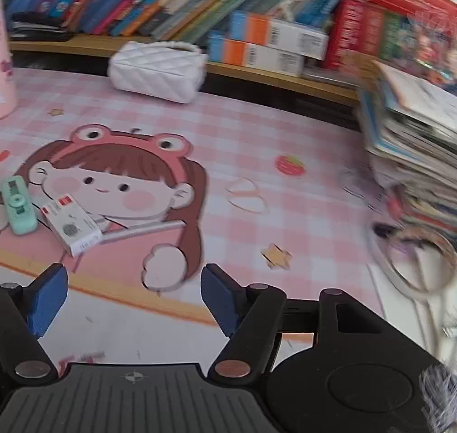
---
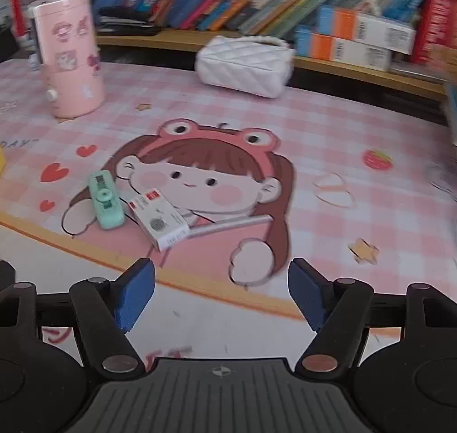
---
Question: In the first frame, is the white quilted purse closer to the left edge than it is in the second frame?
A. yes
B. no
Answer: A.

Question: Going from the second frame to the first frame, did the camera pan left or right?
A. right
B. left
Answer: A.

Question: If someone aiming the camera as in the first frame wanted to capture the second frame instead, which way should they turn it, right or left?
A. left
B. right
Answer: A.

